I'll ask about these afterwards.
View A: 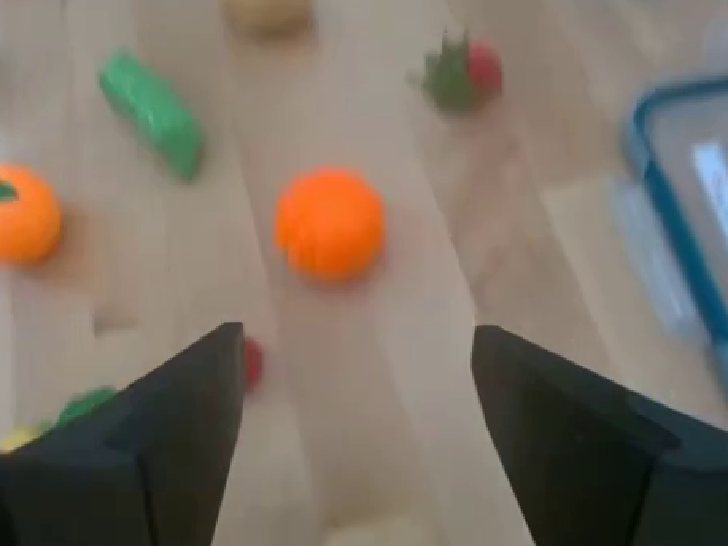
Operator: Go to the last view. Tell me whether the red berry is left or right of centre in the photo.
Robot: right
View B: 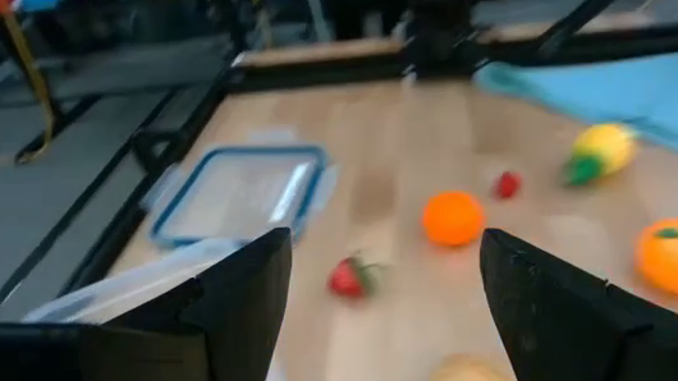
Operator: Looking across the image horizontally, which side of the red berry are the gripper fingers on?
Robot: left
